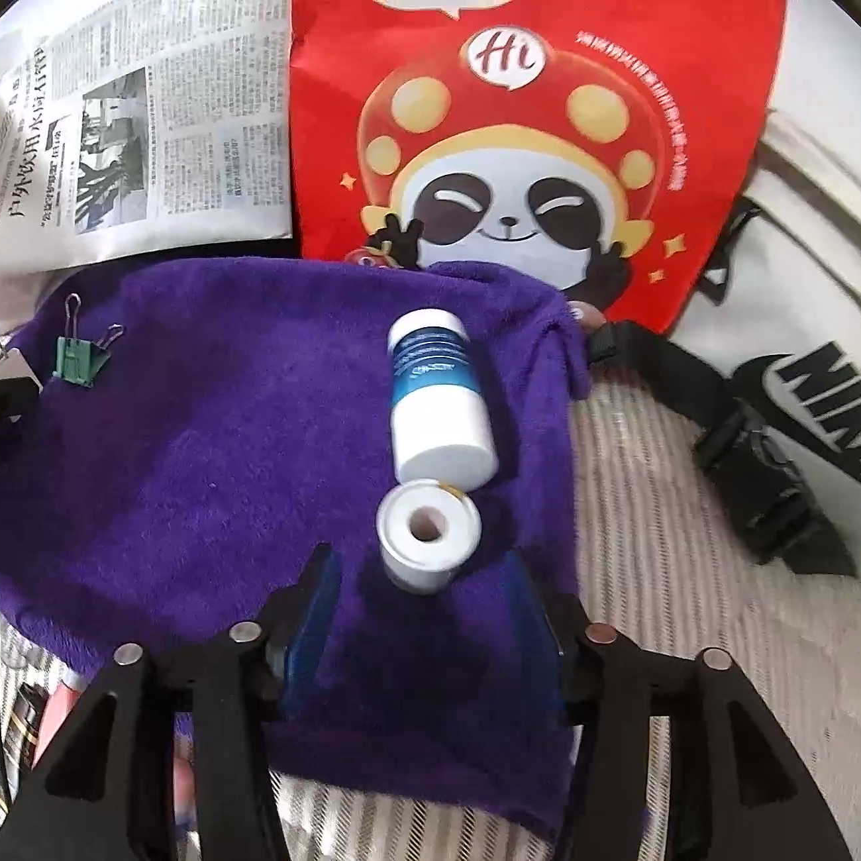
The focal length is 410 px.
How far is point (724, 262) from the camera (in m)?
0.160
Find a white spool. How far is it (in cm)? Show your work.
Location: (427, 521)
Edge pixels: (380, 545), (481, 525)
Span in the image = √((481 - 380)² + (545 - 525)²) = 103 px
Physical span ≈ 3.0 cm
Depth = focal length · physical span / span in the image = 410 · 3.0 / 103 = 11.9 cm
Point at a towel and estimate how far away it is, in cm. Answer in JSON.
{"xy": [148, 506], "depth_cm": 14.3}
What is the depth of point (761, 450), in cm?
14.5
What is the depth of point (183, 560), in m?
0.133
